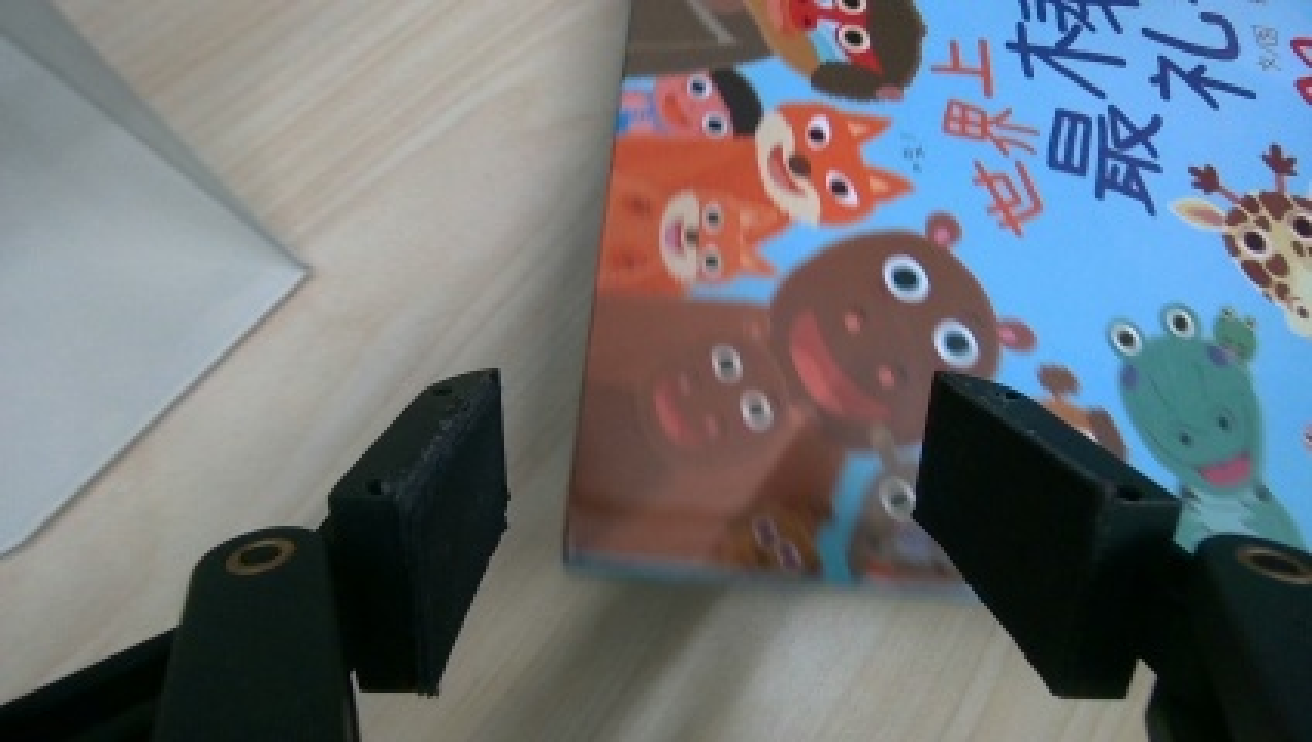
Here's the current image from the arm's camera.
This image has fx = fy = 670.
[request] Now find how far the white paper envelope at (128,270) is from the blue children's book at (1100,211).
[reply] 21.6 centimeters
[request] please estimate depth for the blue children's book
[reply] 14.8 centimeters
